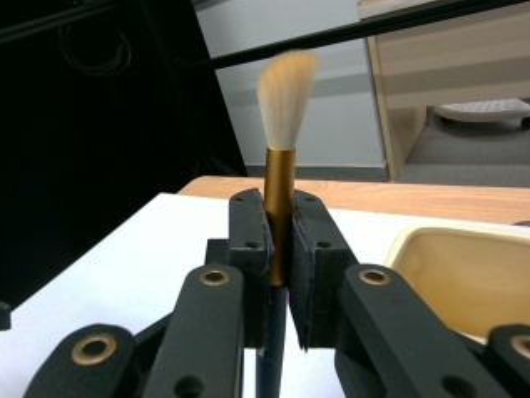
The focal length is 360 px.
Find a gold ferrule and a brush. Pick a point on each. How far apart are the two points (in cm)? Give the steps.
Gold ferrule: pixel (278, 188), depth ~ 9.5 cm
Brush: pixel (286, 79), depth ~ 8.6 cm
Difference in the image plane ~ 2.5 cm
Depth difference = 9.5 - 8.6 = 0.9 cm
Straight-line distance = sqrt(difference in the image plane**2 + depth difference**2) = sqrt(2.5**2 + 0.9**2) = 2.7 cm
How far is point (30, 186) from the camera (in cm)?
127.4
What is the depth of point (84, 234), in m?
1.45
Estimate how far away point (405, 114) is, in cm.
159.3
